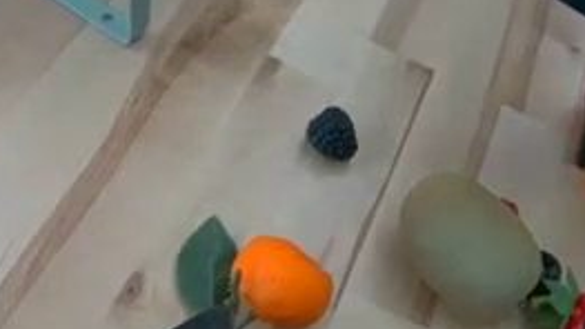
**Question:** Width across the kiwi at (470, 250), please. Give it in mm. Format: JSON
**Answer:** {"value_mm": 71}

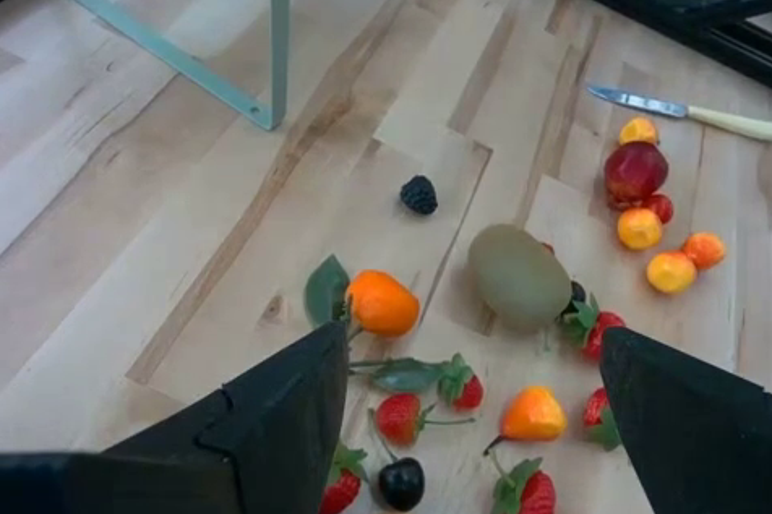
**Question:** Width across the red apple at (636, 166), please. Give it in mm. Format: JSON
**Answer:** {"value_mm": 48}

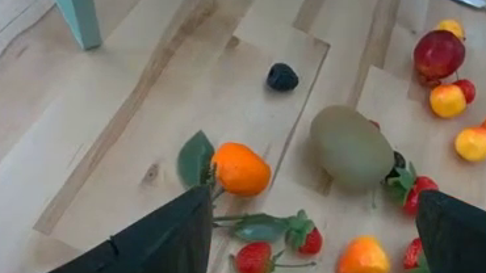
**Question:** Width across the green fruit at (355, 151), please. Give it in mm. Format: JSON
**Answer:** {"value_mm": 50}

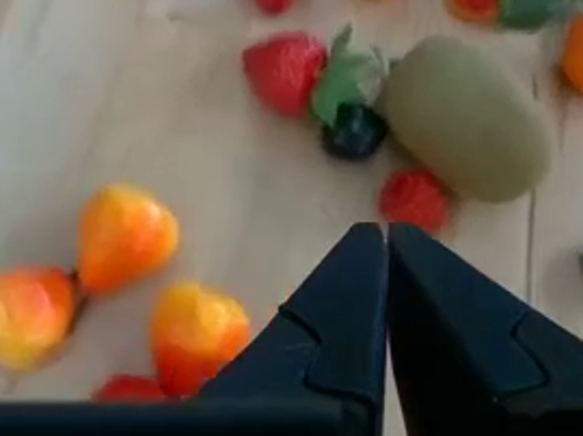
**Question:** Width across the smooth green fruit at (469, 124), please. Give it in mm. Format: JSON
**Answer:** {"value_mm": 47}

